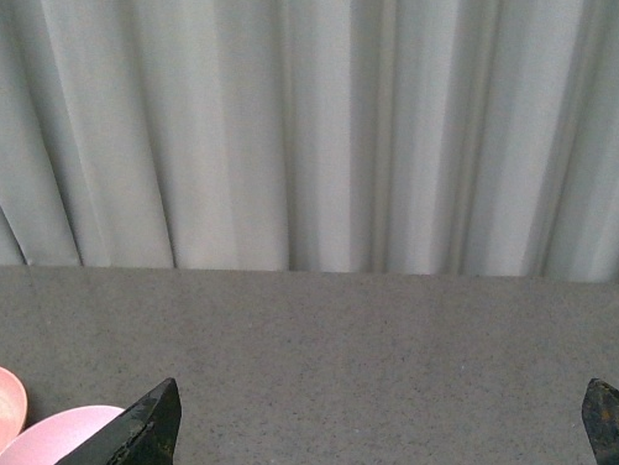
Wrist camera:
1. Find the offset of the plate at (x=50, y=440) from the fingertip point, expressed in the gripper frame. Use cm.
25.1 centimetres left, 26.0 centimetres down and 21.8 centimetres forward
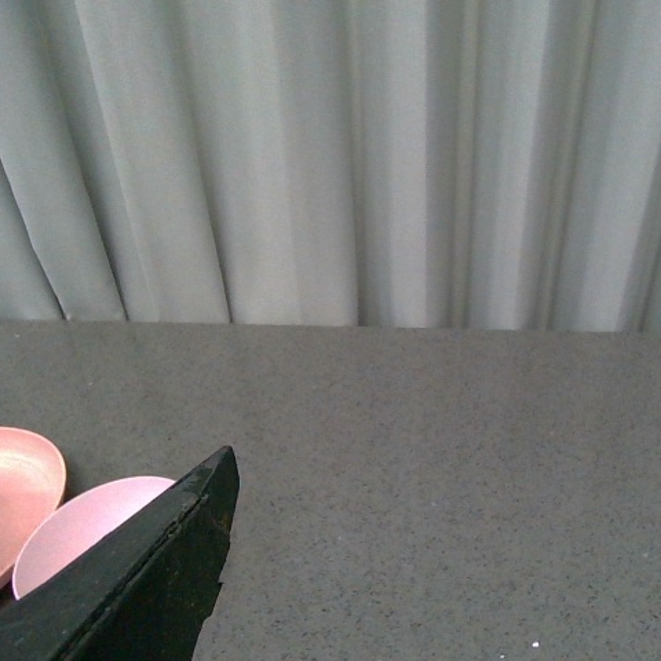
2. Find the offset of the plate at (x=95, y=512) from the fingertip point, expressed in the gripper frame. Use cm.
24.8 centimetres left, 25.7 centimetres down and 21.8 centimetres forward
